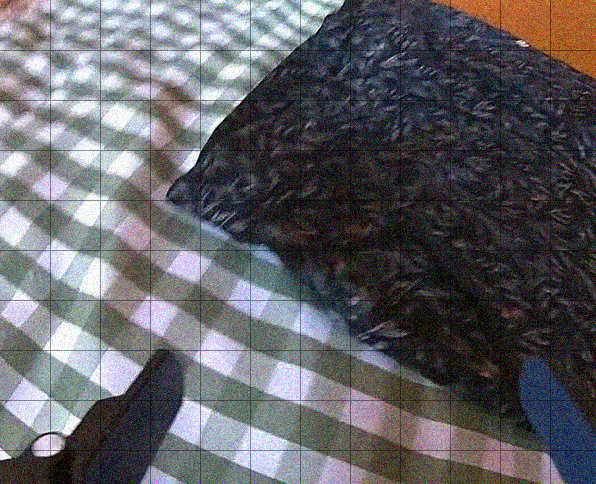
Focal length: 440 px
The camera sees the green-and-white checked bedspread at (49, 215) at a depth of 18.2 cm.
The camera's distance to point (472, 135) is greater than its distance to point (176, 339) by 11.4 cm.
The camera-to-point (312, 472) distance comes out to 13.7 cm.
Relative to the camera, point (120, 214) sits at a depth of 18.8 cm.
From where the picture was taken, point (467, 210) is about 22.2 cm away.
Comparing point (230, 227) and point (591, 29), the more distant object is point (591, 29).
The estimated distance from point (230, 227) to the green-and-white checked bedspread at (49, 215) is 8.8 cm.
